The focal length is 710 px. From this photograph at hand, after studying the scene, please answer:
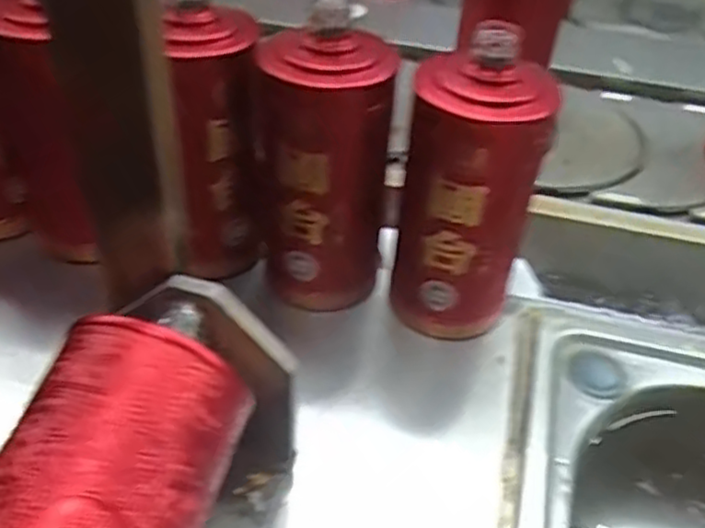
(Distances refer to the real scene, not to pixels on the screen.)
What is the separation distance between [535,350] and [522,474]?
0.332 feet

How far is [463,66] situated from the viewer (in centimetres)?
42.0

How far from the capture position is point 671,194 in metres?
0.610

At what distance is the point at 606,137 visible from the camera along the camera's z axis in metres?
0.681

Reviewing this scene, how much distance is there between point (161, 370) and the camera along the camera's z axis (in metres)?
0.273

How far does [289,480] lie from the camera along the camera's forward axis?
399mm

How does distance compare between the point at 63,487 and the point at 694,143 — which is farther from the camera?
the point at 694,143

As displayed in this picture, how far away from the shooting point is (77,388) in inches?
10.49

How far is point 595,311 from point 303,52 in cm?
29.3

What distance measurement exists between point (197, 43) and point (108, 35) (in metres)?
0.053

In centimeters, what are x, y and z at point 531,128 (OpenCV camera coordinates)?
(10.0, -7.6, 40.0)

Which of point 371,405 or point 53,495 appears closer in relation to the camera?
point 53,495

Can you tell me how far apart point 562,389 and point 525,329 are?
5.6 centimetres

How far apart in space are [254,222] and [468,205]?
175 mm

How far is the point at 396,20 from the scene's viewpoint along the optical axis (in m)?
0.869

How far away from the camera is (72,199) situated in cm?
63.3

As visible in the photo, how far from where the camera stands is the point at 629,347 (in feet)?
1.636

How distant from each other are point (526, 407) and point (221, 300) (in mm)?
222

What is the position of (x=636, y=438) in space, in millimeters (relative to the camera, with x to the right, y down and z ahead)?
(183, 112, 460)

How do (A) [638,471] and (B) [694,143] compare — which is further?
(B) [694,143]

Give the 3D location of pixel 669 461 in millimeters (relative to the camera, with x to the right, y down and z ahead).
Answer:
(201, 125, 453)

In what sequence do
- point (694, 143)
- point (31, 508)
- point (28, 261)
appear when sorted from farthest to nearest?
1. point (694, 143)
2. point (28, 261)
3. point (31, 508)

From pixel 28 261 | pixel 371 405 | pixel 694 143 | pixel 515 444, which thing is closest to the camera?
pixel 515 444
